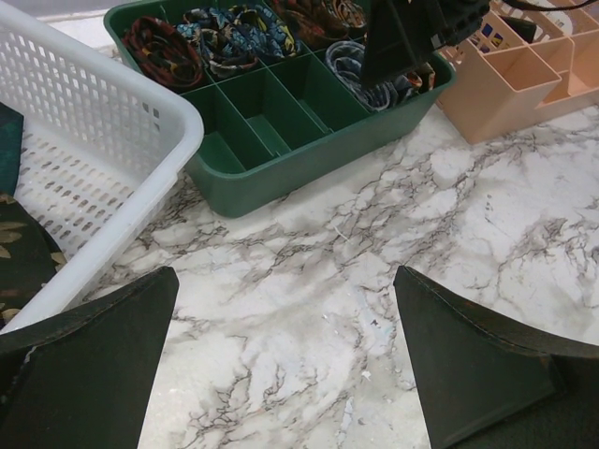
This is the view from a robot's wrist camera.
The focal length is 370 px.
Question: Side offset from my fingertips to the green plastic compartment tray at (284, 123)?
Answer: Estimate: 0.013 m to the left.

Question: Should the end effector go left or right so it's aligned with the white basket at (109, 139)?
Answer: Going by the photo, left.

Question: How far forward must the end effector still travel before its fingertips come level with the green plastic compartment tray?
Answer: 0.267 m along the approach axis.

